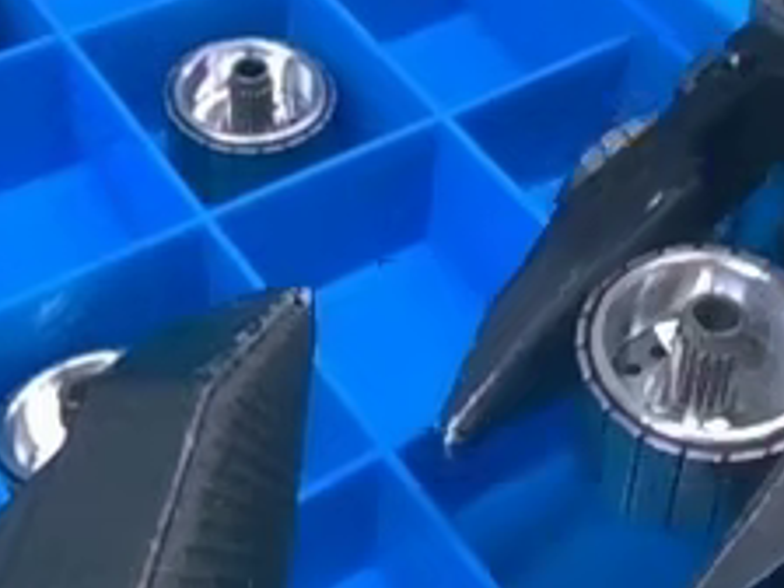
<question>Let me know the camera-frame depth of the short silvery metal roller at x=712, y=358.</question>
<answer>approx. 18.0 centimeters</answer>
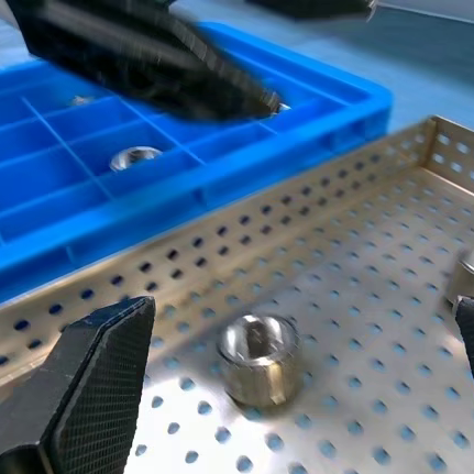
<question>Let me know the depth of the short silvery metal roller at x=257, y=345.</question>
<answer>approx. 18.4 centimeters</answer>
